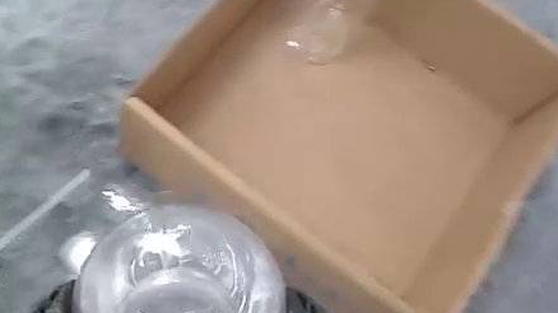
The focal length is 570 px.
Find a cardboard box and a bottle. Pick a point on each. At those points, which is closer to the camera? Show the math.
Cardboard box: pixel (384, 166), depth ~ 31.9 cm
Bottle: pixel (180, 295), depth ~ 11.7 cm
Comparison: 11.7 < 31.9
Closer to the camera: bottle
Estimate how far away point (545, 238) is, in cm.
31.6
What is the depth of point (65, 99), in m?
0.291
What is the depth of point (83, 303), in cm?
12.0
